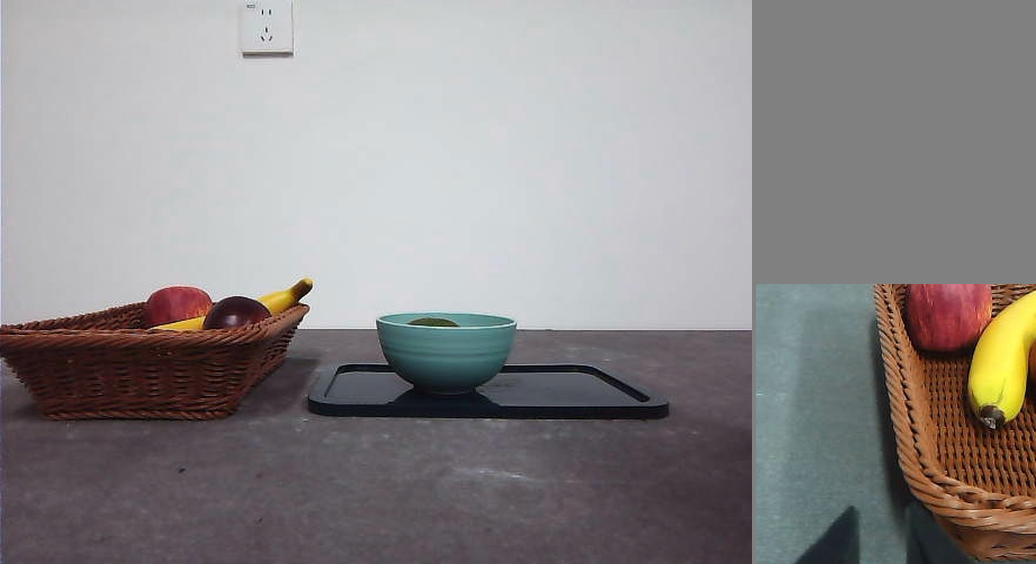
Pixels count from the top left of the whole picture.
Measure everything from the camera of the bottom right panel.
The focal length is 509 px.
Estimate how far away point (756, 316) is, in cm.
46.4
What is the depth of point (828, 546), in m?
0.10
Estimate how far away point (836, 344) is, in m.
0.44
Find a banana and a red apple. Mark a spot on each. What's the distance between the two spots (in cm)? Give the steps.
Banana: pixel (1027, 335), depth ≈ 37.2 cm
Red apple: pixel (948, 303), depth ≈ 37.8 cm
Gap in the image plane ≈ 6.1 cm
Depth gap = 37.8 − 37.2 = 0.6 cm
Straight-line distance = √(gap in the image plane² + depth gap²) = √(6.1² + 0.6²) = 6.1 cm
